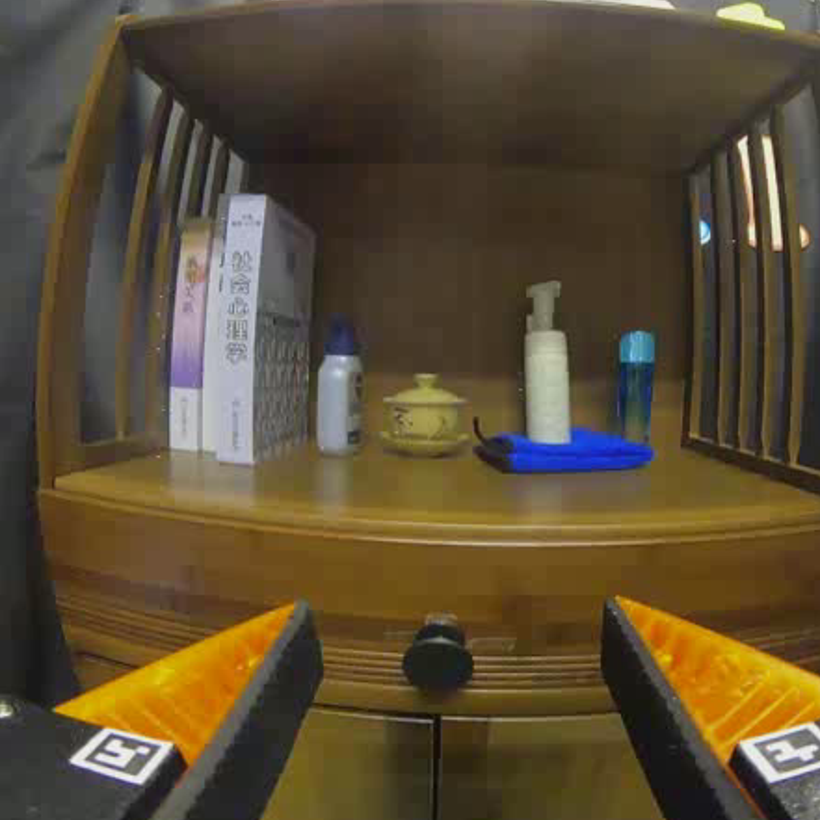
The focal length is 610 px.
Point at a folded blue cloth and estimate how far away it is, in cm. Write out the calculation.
Location: (568, 456)
Endpoints: (475, 450), (653, 450)
Size in pixels = 653 - 475 = 178 px
True size: about 16.2 cm
Depth = focal length * true size / size in pixels = 610 * 16.2 / 178 = 55.5 cm
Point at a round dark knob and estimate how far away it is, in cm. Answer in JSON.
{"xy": [437, 659], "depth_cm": 29.2}
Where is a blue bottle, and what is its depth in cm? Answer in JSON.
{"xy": [638, 383], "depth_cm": 58.7}
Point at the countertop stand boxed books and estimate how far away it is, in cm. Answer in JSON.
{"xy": [246, 331], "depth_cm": 47.1}
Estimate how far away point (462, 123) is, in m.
0.57
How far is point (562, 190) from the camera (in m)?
0.70
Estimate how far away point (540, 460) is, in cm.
50.3
